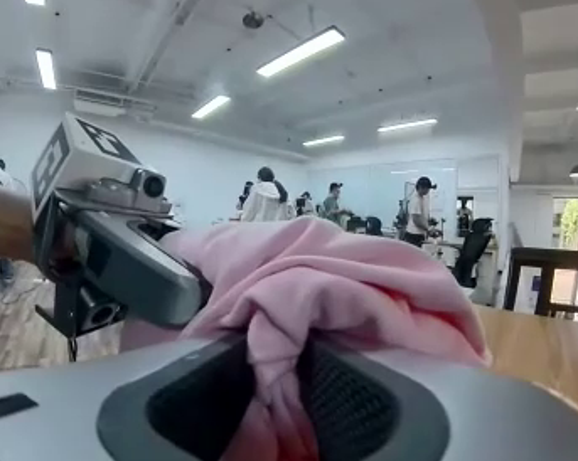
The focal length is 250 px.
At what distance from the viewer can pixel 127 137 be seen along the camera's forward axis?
448.2 centimetres

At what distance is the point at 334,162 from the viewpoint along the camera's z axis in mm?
6295

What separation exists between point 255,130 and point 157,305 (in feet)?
21.264

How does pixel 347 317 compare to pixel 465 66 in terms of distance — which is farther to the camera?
pixel 465 66

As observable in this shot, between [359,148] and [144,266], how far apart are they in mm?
6458

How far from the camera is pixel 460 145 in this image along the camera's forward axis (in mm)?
4753

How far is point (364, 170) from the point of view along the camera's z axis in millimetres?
5974

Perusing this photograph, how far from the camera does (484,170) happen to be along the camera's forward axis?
4548 mm

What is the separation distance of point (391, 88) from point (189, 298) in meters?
5.862

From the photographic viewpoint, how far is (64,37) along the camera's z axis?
7.610 feet

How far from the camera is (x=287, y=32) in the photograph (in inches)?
119.71

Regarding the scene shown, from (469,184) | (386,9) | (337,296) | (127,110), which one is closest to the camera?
(337,296)

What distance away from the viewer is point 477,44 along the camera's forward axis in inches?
108.51

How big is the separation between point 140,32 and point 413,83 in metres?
4.916

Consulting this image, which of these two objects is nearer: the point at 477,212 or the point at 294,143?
the point at 477,212

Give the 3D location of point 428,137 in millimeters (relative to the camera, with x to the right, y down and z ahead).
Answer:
(3178, -2054, 5112)

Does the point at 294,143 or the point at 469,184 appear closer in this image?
the point at 469,184

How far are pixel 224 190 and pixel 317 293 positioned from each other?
604.3 centimetres

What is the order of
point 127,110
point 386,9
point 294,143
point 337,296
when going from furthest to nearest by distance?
point 294,143
point 127,110
point 386,9
point 337,296

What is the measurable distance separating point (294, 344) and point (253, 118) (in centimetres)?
657.2

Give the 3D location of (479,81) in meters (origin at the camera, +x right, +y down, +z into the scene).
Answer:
(3.724, -2.783, 3.779)

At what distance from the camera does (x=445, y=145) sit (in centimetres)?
494.1

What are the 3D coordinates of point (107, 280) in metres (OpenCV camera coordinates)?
(-0.097, 0.029, 0.119)
